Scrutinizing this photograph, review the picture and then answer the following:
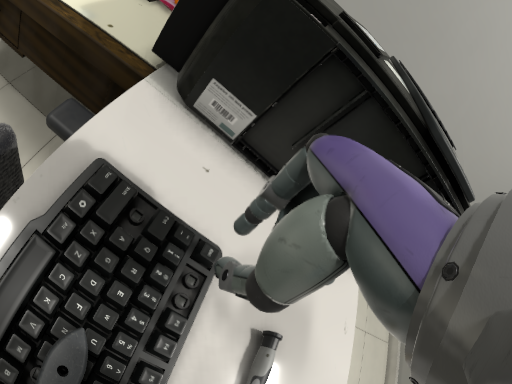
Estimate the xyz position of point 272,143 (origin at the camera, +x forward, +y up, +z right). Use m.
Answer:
(0.300, 0.056, 0.019)

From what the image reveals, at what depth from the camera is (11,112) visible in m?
0.73

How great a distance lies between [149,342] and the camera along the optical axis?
0.495 feet

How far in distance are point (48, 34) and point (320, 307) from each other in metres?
0.60

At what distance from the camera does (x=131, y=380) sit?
0.426 ft

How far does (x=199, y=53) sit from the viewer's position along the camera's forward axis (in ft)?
0.84

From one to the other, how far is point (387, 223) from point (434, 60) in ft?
3.19

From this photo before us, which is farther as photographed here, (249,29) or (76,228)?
(249,29)

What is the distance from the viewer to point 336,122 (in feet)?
0.83

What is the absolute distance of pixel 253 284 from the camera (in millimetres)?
106

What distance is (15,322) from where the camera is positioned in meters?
0.10

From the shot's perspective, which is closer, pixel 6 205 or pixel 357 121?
pixel 6 205

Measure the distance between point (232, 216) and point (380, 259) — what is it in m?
0.22

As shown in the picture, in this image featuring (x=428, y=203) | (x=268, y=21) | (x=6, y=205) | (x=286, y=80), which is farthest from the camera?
(x=286, y=80)

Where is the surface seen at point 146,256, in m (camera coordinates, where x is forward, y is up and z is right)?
(0.173, -0.046, -0.078)

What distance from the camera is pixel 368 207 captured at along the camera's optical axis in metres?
0.07

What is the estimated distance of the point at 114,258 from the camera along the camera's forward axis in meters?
0.16

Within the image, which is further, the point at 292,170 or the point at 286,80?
the point at 286,80

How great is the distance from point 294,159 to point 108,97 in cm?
37.5

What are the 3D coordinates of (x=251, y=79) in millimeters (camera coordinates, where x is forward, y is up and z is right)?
(248, 112, -4)

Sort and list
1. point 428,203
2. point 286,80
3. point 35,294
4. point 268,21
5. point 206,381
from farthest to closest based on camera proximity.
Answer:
point 286,80
point 268,21
point 206,381
point 35,294
point 428,203

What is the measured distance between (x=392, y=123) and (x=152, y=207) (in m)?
0.24

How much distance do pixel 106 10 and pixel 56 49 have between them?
11.7cm
